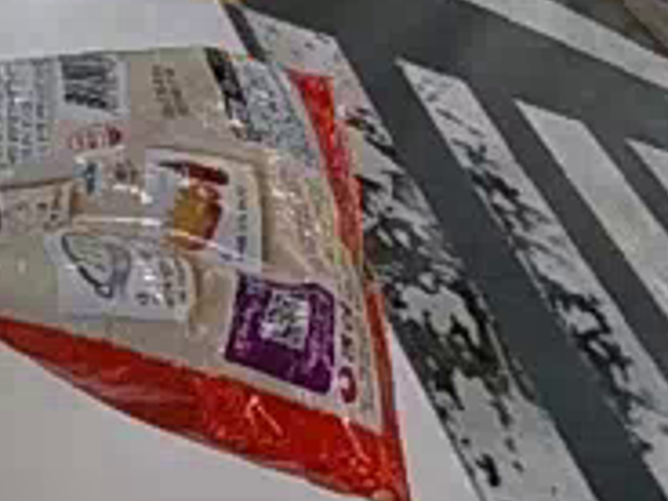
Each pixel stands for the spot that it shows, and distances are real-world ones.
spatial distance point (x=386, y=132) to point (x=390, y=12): 97 centimeters
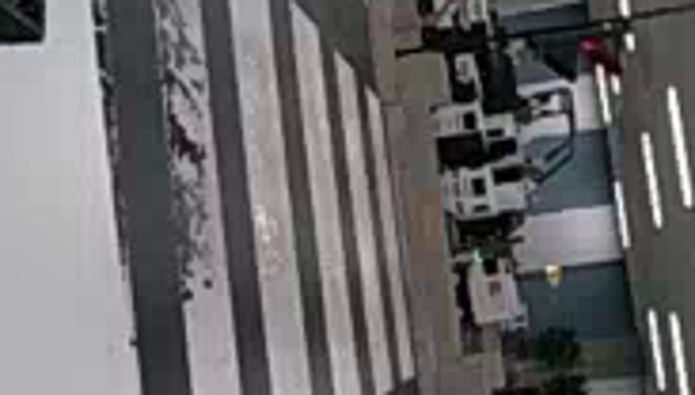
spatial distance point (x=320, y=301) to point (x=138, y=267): 189 centimeters
